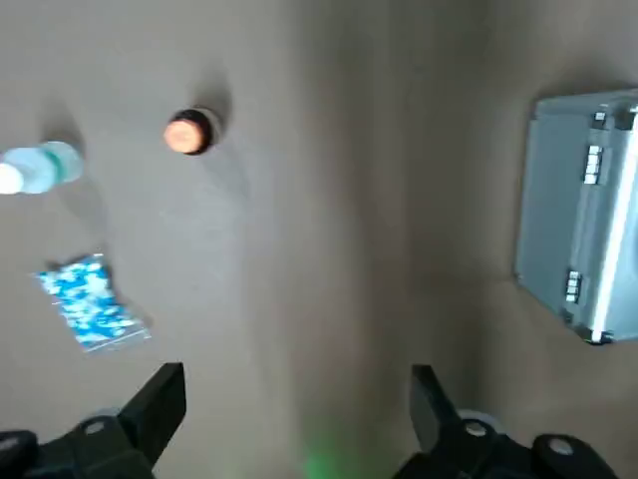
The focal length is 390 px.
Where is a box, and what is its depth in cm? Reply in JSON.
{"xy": [582, 229], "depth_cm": 39.1}
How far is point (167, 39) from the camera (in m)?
0.405
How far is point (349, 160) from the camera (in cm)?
46.7
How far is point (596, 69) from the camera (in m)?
0.450
